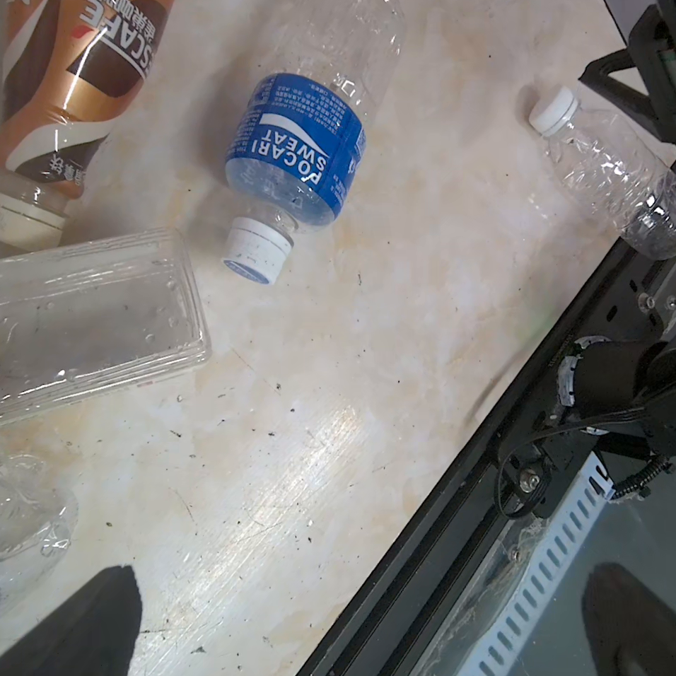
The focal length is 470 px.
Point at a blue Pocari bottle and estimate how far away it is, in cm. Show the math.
Pixel: (295, 153)
Opposite edges: (250, 99), (365, 144)
Size in pixels = sqrt((365 - 250)^2 + (144 - 99)^2) = 123 px
Actual size ≈ 5.9 cm
Depth = focal length * actual size / size in pixels = 470 * 5.9 / 123 = 22.5 cm
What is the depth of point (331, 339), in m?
0.29
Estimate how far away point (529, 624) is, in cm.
34.3
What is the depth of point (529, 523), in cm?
34.3
